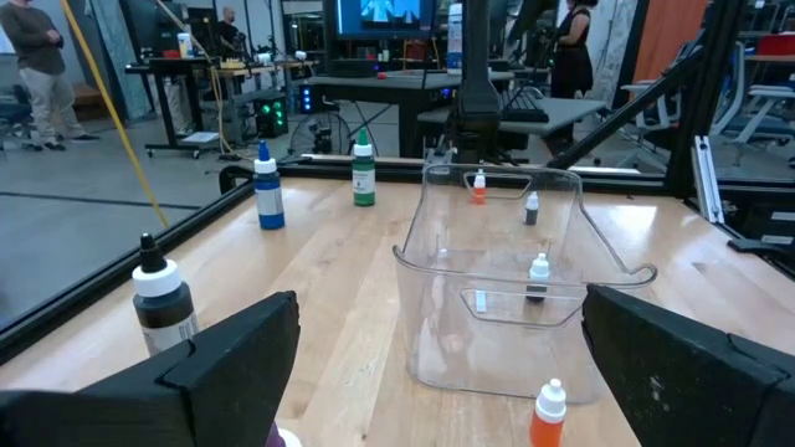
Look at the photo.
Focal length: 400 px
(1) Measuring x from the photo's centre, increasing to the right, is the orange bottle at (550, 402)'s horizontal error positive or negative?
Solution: positive
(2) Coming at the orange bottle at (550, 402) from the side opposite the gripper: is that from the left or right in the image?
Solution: right
